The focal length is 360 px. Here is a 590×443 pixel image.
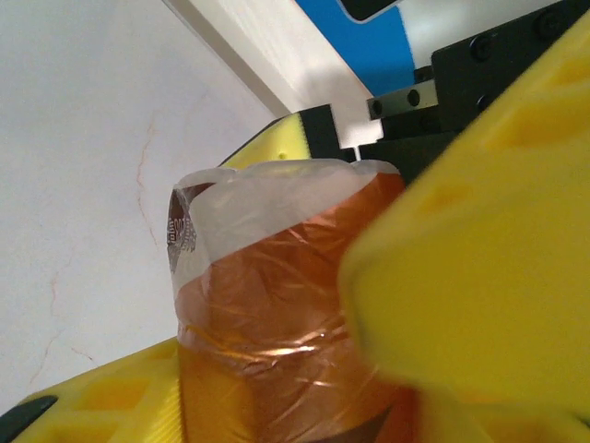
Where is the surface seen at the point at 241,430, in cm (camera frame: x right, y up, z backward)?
(-1.0, -3.8, -6.6)

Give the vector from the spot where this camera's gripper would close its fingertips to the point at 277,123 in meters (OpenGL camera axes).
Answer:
(-0.009, 0.076, -0.058)

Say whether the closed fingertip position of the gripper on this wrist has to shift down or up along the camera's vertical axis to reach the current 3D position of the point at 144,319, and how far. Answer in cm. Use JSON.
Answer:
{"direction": "down", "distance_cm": 6.3}

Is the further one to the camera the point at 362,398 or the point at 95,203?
the point at 95,203

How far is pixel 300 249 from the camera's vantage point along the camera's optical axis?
69 mm

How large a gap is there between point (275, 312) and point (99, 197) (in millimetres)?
372

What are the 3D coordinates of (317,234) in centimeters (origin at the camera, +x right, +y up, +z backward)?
(0.4, -0.3, -7.0)

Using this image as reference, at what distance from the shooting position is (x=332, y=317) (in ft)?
0.225

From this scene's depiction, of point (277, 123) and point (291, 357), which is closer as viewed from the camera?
point (291, 357)

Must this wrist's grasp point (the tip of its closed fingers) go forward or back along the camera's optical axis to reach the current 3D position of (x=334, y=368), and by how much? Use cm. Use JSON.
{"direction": "back", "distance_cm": 2.7}

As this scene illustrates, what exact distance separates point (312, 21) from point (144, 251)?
43.5 centimetres

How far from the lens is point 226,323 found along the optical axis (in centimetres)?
6.8

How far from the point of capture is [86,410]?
60 millimetres

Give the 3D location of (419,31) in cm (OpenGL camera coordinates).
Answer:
(18.3, 27.8, -52.9)

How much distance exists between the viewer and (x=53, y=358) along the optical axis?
30.0 cm

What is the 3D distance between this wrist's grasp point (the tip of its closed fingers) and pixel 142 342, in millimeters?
307

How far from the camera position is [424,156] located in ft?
0.430

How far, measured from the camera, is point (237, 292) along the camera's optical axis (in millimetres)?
69

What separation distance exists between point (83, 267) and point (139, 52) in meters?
0.310

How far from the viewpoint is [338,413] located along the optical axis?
66 millimetres

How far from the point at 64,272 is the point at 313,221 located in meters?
0.342

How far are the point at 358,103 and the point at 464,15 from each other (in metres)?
0.197

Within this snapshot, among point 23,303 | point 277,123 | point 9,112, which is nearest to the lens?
point 277,123

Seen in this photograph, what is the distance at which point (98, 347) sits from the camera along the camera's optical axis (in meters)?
0.324

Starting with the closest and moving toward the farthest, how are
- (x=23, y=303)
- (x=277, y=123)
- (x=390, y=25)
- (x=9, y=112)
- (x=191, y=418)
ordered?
1. (x=191, y=418)
2. (x=277, y=123)
3. (x=23, y=303)
4. (x=9, y=112)
5. (x=390, y=25)

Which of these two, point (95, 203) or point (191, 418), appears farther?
point (95, 203)
